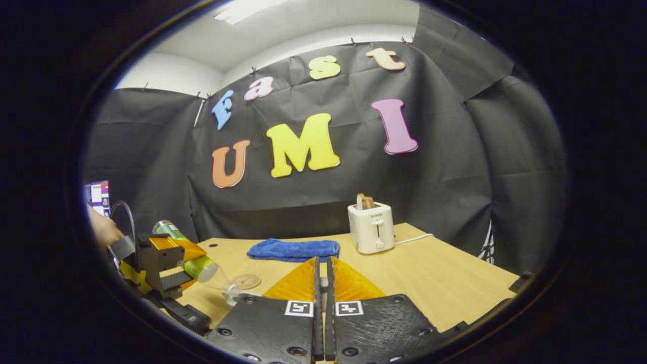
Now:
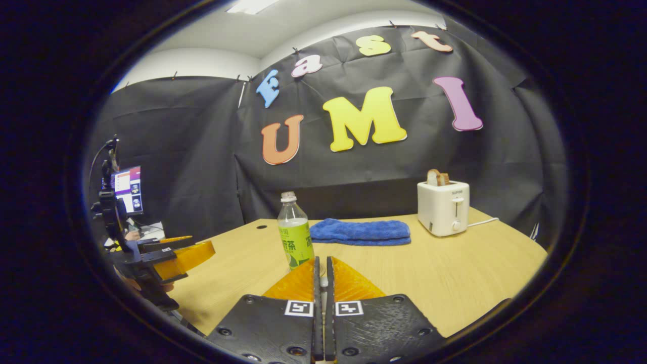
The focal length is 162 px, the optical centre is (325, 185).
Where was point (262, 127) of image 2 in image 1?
[213, 149]
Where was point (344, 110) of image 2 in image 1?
[285, 138]
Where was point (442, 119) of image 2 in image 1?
[375, 144]
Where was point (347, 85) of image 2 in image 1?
[290, 111]
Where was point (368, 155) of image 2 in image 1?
[304, 181]
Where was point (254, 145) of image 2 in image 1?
[205, 168]
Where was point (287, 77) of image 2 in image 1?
[240, 99]
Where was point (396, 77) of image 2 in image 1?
[337, 102]
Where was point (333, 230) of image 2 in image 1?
[272, 249]
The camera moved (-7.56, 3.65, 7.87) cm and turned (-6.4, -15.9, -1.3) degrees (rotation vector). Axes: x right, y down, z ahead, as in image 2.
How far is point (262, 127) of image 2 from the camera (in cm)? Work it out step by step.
Same point in image 1: (213, 149)
Lens distortion: too large to triangulate
Estimated depth ≈ 99.1 cm
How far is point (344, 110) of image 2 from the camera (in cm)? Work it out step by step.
Same point in image 1: (285, 138)
Lens distortion: too large to triangulate
Estimated depth ≈ 71.1 cm
